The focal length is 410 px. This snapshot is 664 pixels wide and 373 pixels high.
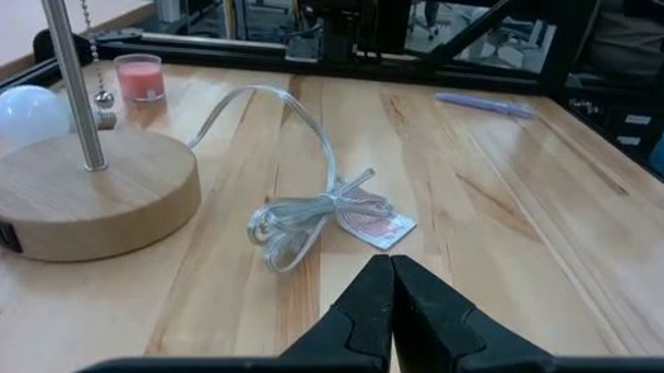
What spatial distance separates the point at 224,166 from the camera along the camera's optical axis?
38.7 centimetres

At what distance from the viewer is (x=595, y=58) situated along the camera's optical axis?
0.83 metres

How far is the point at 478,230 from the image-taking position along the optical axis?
33.4cm

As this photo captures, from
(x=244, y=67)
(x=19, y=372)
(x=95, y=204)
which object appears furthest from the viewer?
(x=244, y=67)

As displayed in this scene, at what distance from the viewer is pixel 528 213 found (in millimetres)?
363

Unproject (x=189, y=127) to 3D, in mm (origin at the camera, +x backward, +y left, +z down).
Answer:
(-453, 154, -64)

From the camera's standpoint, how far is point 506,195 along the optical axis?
386 millimetres

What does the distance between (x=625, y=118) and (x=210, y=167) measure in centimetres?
71.4

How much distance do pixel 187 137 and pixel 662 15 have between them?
894 mm

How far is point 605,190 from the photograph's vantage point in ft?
1.35

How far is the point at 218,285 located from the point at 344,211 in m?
0.10

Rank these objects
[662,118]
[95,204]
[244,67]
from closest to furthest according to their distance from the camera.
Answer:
[95,204]
[244,67]
[662,118]

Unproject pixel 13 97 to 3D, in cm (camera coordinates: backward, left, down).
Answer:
(-35.4, 26.4, -7.3)

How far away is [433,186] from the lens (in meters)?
0.39

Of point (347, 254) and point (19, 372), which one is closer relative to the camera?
point (19, 372)

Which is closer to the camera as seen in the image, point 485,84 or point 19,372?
point 19,372

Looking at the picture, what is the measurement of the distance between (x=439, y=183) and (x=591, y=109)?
0.48 metres

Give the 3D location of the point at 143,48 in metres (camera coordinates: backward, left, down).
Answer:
(-0.639, 0.284, -0.208)

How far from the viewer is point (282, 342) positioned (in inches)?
9.02

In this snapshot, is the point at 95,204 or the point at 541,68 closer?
the point at 95,204

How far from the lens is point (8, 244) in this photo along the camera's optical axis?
0.868 ft

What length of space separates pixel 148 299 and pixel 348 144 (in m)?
0.27

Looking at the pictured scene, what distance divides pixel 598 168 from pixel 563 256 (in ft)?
0.67
